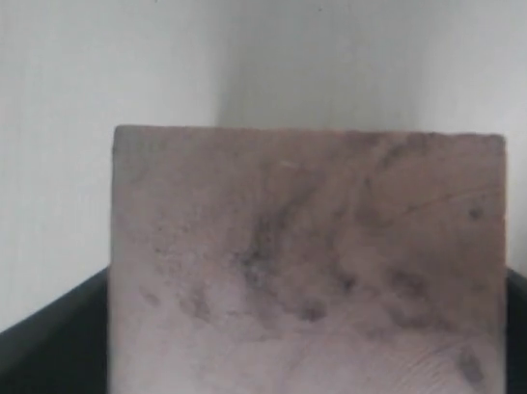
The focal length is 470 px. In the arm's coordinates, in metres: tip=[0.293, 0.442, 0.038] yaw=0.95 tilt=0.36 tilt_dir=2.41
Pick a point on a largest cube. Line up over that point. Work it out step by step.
Largest cube: pixel (310, 261)
Going straight down, the gripper lands at: (313, 298)
Gap right in the picture ≈ -0.003 m
Gap up in the picture ≈ 0.016 m
Picture right, in the arm's axes = (cos(yaw), sin(yaw)) = (cos(0.95), sin(0.95)) = (0.582, 0.813)
Picture up, in the arm's axes = (-sin(yaw), cos(yaw)) = (-0.813, 0.582)
Move = gap right × picture right + gap up × picture up = -0.003 × (0.582, 0.813) + 0.016 × (-0.813, 0.582) = (-0.015, 0.007) m
New position = tip + move = (0.293, 0.442) + (-0.015, 0.007) = (0.278, 0.449) m
Length of the move = √((-0.015)² + 0.007²) = 0.017 m
Lined up to begin with (within 0.02 m)? 0.017 < 0.02, so yes
